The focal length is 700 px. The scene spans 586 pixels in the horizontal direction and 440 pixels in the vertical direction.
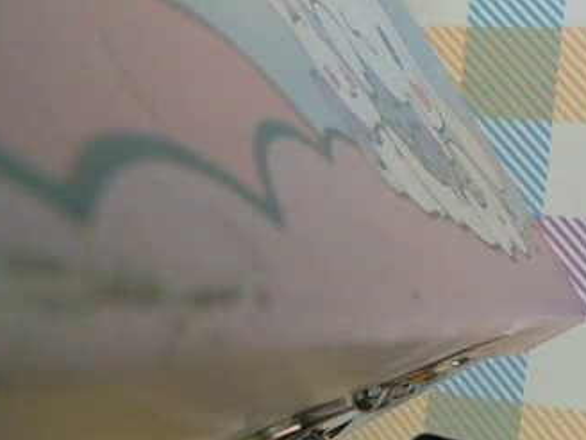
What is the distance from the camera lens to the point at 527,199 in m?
0.661

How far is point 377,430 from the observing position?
675 mm

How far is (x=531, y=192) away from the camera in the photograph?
0.660m

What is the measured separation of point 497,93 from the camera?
26.80 inches
